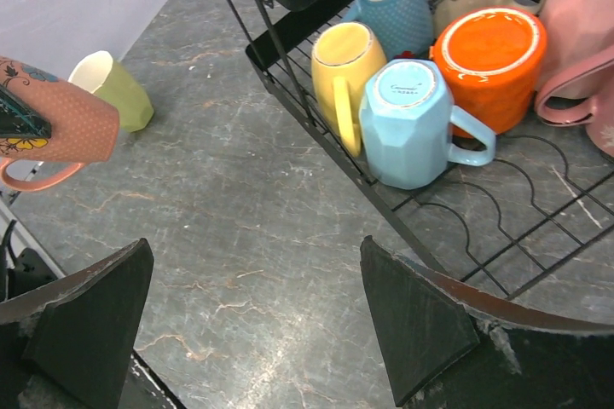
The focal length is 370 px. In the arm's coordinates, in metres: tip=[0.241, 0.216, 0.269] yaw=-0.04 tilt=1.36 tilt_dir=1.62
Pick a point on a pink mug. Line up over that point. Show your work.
Pink mug: at (599, 112)
Where the gripper would land: (357, 328)
Gap right in the image ~ 0.225 m
Gap up in the image ~ 0.151 m
Image right, in the arm's axes = (cos(yaw), sin(yaw)) = (cos(-0.04), sin(-0.04)) = (0.999, -0.040)
Image up, in the arm's axes = (-sin(yaw), cos(yaw)) = (0.040, 0.999)
Move = gap right * image right + gap up * image up = 0.225 * (0.999, -0.040) + 0.151 * (0.040, 0.999) = (0.231, 0.142) m
Goal = tip + move = (0.241, 0.216) + (0.231, 0.142) = (0.472, 0.358) m
Distance to move = sqrt(0.231**2 + 0.142**2) = 0.271 m
Lined up before the move (within 0.02 m)? 0.271 >= 0.02, so no
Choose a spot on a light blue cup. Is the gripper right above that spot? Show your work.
Light blue cup: at (408, 111)
Where the gripper would land: (357, 328)
Gap right in the image ~ 0.077 m
Gap up in the image ~ 0.139 m
Image right, in the arm's axes = (cos(yaw), sin(yaw)) = (cos(-0.04), sin(-0.04)) = (0.999, -0.040)
Image up, in the arm's axes = (-sin(yaw), cos(yaw)) = (0.040, 0.999)
Move = gap right * image right + gap up * image up = 0.077 * (0.999, -0.040) + 0.139 * (0.040, 0.999) = (0.082, 0.136) m
Goal = tip + move = (0.241, 0.216) + (0.082, 0.136) = (0.323, 0.352) m
Distance to move = sqrt(0.082**2 + 0.136**2) = 0.159 m
Lined up (within 0.02 m)? 0.159 >= 0.02, so no
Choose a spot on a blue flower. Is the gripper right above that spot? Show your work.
Blue flower: at (36, 72)
Where the gripper would land: (357, 328)
Gap right in the image ~ -0.191 m
Gap up in the image ~ 0.172 m
Image right, in the arm's axes = (cos(yaw), sin(yaw)) = (cos(-0.04), sin(-0.04)) = (0.999, -0.040)
Image up, in the arm's axes = (-sin(yaw), cos(yaw)) = (0.040, 0.999)
Move = gap right * image right + gap up * image up = -0.191 * (0.999, -0.040) + 0.172 * (0.040, 0.999) = (-0.184, 0.179) m
Goal = tip + move = (0.241, 0.216) + (-0.184, 0.179) = (0.057, 0.395) m
Distance to move = sqrt((-0.184)**2 + 0.179**2) = 0.257 m
Lined up (within 0.02 m)? 0.257 >= 0.02, so no
